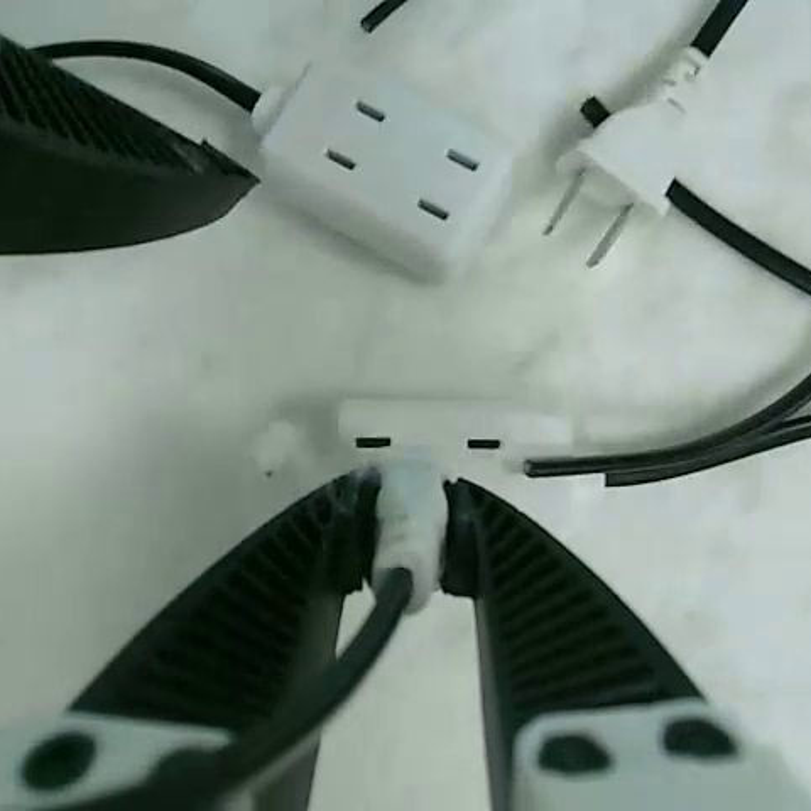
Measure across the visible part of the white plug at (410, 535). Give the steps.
Actual size ~ 1.1 cm
Endpoints: (377, 534), (445, 538)
Size in pixels = sqrt((445 - 377)**2 + (538 - 534)**2) = 68 px
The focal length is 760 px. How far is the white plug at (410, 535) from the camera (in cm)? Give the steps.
Distance = focal length * actual size / size in pixels = 760 * 1.1 / 68 = 12.3 cm
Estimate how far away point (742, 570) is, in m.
0.163
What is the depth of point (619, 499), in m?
0.165
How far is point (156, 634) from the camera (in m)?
0.091
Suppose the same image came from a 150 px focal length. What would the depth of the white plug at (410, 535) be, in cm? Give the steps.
Distance = focal length * actual size / size in pixels = 150 * 1.1 / 68 = 2.4 cm
